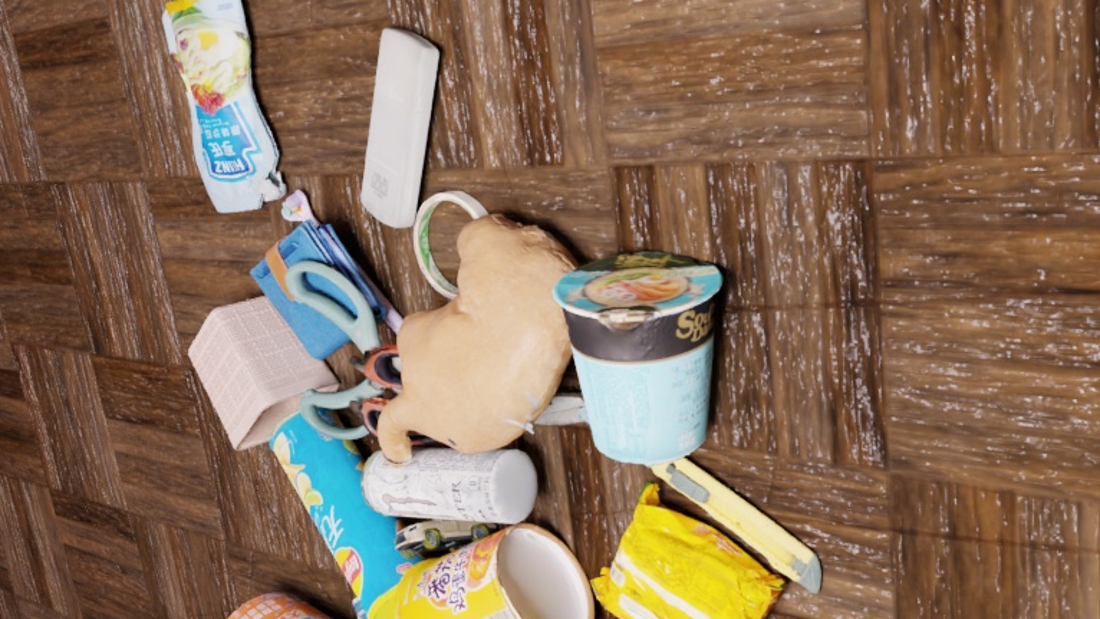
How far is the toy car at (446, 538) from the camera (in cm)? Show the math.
Edges: (395, 545), (498, 525)
Physical span: about 8.8 cm
Apparent span = sqrt((498 - 395)^2 + (545 - 525)^2) = 105 px
Focal length: about 1320 px
Distance from the camera = focal length * physical span / apparent span = 1320 * 8.8 / 105 = 110.6 cm
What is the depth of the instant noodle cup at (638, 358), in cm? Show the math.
Edges: (646, 251), (646, 466)
Physical span: about 14.6 cm
Apparent span = 466 - 251 = 215 px
Distance from the camera = focal length * physical span / apparent span = 1320 * 14.6 / 215 = 89.6 cm
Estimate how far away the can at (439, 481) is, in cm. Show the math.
Edges: (361, 484), (537, 486)
Physical span: about 14.2 cm
Apparent span = sqrt((537 - 361)^2 + (486 - 484)^2) = 176 px
Distance from the camera = focal length * physical span / apparent span = 1320 * 14.2 / 176 = 106.5 cm
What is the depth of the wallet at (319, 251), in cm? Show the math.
Edges: (278, 241), (349, 342)
Physical span: about 10.7 cm
Apparent span = sqrt((349 - 278)^2 + (342 - 241)^2) = 123 px
Distance from the camera = focal length * physical span / apparent span = 1320 * 10.7 / 123 = 114.8 cm
